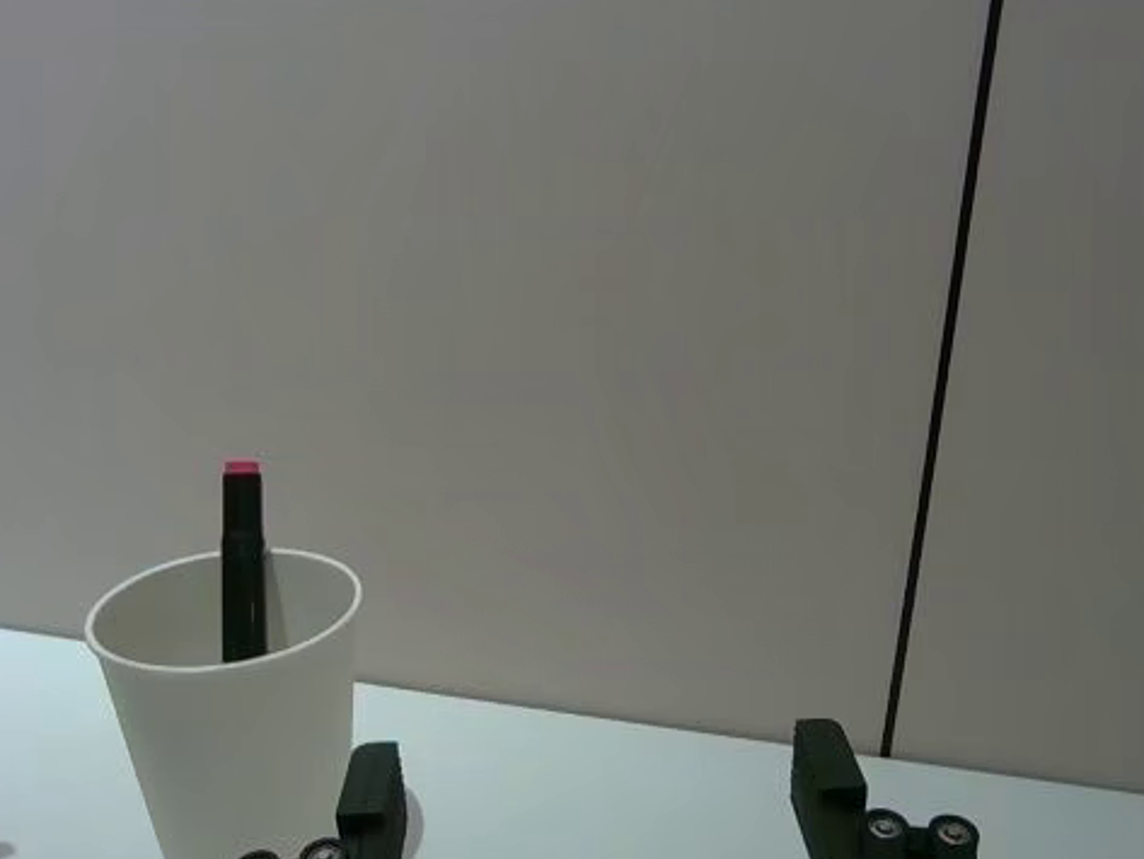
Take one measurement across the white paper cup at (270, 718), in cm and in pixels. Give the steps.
True size ≈ 7.2 cm
Edges: (134, 767), (351, 690)
Apparent size = √((351 - 134)² + (767 - 690)²) = 230 px
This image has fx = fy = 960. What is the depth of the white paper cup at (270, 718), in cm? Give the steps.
Depth = focal length · true size / apparent size = 960 · 7.2 / 230 = 30.1 cm
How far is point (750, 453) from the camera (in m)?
0.41
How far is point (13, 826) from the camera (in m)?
0.40
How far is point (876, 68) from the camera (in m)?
0.34
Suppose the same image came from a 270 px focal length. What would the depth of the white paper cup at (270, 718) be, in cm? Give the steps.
Depth = focal length · true size / apparent size = 270 · 7.2 / 230 = 8.5 cm
